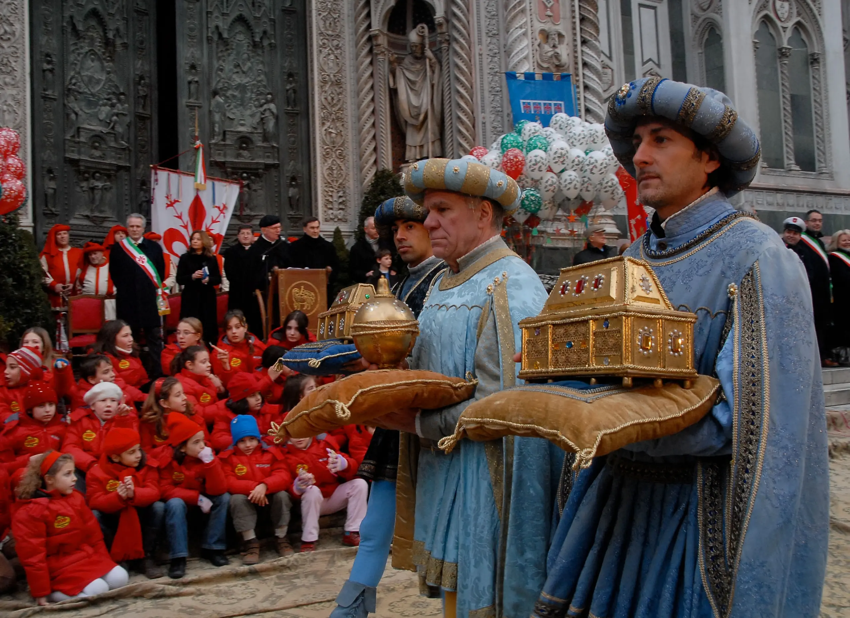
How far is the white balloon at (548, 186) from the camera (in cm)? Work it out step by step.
Edge pixels: (548, 171), (548, 200)
Physical size ≈ 29.4 cm
Apparent size = 200 − 171 = 29 px
Focal length ≈ 840 px
Distance = focal length × physical size / apparent size = 840 × 29.4 / 29 = 851.6 cm
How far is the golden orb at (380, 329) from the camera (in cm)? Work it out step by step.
Edge pixels: (404, 302), (365, 360)
Physical size ≈ 22.9 cm
Apparent size = √((404 − 365)² + (360 − 302)²) = 70 px
Distance = focal length × physical size / apparent size = 840 × 22.9 / 70 = 274.8 cm
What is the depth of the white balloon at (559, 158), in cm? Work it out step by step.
Edge pixels: (561, 140), (555, 173)
Physical size ≈ 34.7 cm
Apparent size = √((561 − 555)² + (173 − 140)²) = 34 px
Distance = focal length × physical size / apparent size = 840 × 34.7 / 34 = 857.3 cm
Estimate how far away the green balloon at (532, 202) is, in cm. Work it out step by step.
Edge pixels: (531, 188), (531, 213)
Physical size ≈ 25.2 cm
Apparent size = 213 − 188 = 25 px
Distance = focal length × physical size / apparent size = 840 × 25.2 / 25 = 846.7 cm
